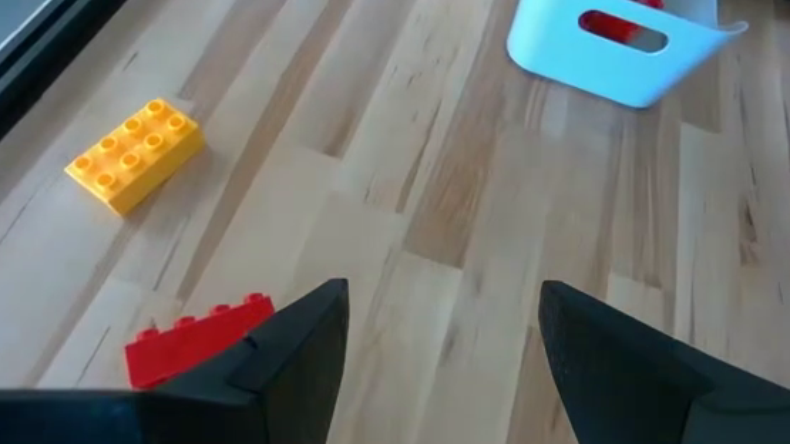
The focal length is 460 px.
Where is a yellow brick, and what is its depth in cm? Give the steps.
Pixel: (127, 164)
Endpoints: (92, 193), (184, 114)
Span in the image = sqrt((184 - 92)^2 + (193 - 114)^2) = 121 px
Real span ≈ 6.3 cm
Depth = focal length * real span / span in the image = 460 * 6.3 / 121 = 24.0 cm
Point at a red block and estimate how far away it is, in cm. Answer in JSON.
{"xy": [165, 353], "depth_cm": 19.7}
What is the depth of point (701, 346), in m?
0.270
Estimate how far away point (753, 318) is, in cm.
28.4
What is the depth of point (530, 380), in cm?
24.7
